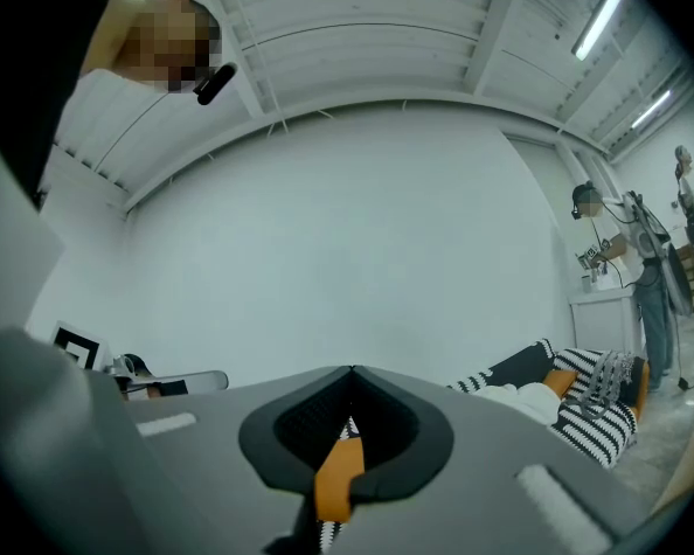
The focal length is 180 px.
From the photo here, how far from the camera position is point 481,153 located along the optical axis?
0.988 metres

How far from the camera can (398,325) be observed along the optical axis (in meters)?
0.817

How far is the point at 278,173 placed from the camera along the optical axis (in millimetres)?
1073

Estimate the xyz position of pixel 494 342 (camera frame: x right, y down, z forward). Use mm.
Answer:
(783, 351, 744)

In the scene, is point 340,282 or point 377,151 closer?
point 340,282

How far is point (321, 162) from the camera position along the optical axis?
1057 mm

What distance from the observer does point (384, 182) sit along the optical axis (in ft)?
3.226

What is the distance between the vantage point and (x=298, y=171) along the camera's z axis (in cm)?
106.0

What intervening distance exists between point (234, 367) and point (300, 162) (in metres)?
1.336

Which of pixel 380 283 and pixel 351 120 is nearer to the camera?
pixel 380 283

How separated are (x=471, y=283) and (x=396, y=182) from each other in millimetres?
722

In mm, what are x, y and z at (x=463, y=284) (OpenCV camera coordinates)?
(606, 37, 825)

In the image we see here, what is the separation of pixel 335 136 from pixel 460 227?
1.078m

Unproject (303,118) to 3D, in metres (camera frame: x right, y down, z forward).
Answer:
(-0.385, -1.352, 1.196)

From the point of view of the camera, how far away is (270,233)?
3.218 ft

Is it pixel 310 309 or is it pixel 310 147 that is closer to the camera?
pixel 310 309

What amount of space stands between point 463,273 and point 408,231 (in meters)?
0.372

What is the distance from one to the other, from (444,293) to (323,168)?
1046 mm

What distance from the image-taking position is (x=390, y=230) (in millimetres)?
917

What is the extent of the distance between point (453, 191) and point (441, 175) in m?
0.134

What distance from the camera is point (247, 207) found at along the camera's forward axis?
1.040 meters
